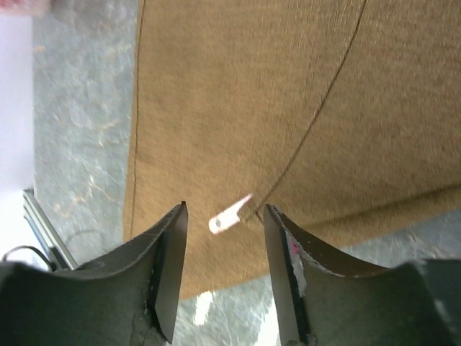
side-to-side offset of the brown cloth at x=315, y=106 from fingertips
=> right by 5.2 cm
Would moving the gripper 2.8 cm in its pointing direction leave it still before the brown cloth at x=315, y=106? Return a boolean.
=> true
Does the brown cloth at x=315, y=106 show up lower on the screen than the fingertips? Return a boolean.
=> false
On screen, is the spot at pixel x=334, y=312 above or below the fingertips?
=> below
